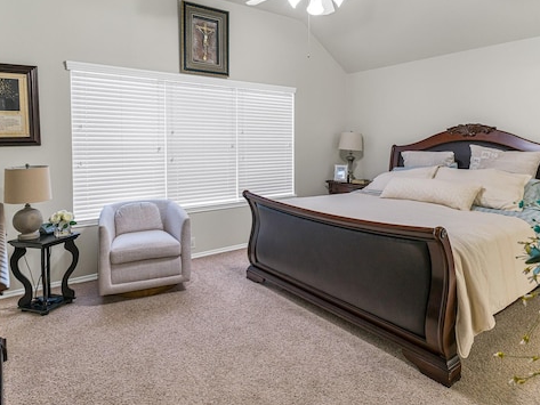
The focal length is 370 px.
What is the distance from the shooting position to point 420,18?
401cm

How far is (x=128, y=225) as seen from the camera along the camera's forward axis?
3630 millimetres

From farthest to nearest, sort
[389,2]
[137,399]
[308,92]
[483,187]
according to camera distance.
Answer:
[308,92], [389,2], [483,187], [137,399]

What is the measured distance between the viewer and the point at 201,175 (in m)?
4.40

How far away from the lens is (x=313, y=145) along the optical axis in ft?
17.5

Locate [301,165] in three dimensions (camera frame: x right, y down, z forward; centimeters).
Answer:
(46, -53, 525)

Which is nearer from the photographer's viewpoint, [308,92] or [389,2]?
[389,2]

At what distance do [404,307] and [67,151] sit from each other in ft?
10.5

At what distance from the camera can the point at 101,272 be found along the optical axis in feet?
10.1

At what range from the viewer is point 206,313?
3.03m

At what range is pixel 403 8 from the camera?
3.99m

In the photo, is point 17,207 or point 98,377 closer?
point 98,377

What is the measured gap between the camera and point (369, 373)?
7.32 feet

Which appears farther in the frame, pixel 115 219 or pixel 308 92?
pixel 308 92

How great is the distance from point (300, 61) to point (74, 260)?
363 cm

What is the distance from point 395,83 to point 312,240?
3.10 metres

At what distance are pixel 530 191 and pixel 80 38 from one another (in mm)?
4360

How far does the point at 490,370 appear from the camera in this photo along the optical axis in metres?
2.22

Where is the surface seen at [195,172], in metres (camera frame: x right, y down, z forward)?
(-0.85, -0.35, 4.35)

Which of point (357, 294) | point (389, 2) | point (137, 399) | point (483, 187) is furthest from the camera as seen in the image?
point (389, 2)

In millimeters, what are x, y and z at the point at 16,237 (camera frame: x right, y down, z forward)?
(-2213, 299, 3412)

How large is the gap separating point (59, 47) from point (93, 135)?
0.82m

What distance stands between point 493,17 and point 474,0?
0.96 feet
